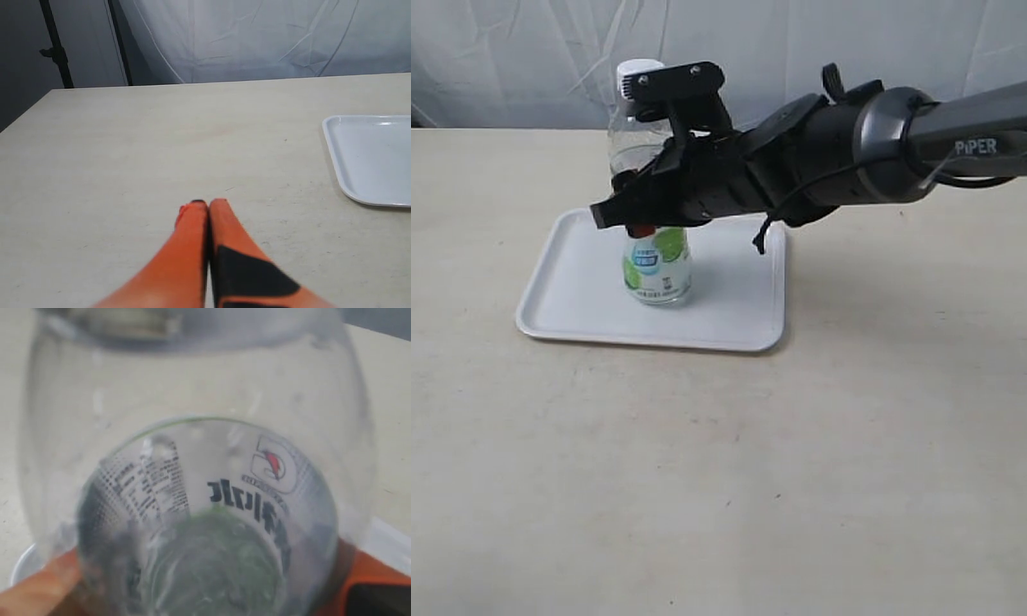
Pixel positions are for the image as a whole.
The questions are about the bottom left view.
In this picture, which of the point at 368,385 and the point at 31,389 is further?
the point at 31,389

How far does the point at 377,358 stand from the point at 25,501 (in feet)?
1.075

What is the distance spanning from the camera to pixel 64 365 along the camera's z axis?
339 mm

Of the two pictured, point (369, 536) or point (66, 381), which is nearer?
point (369, 536)

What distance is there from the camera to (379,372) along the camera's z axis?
0.281 meters

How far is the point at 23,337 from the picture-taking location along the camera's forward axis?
14.87 inches

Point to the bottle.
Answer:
(192,436)

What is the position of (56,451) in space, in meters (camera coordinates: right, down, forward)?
(-0.130, 0.001, 0.281)

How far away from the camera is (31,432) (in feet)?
0.969

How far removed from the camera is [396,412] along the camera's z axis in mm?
256

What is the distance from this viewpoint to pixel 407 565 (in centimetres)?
19.4

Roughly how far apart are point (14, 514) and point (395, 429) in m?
0.305

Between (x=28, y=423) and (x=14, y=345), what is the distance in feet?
0.435

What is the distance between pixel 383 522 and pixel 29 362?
1.209ft

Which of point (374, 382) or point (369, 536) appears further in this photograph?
point (374, 382)

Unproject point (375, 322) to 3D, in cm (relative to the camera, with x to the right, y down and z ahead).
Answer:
(18.1, -13.5, 33.9)

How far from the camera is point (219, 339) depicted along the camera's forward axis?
13.35 inches

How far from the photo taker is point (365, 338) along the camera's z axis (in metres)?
0.306
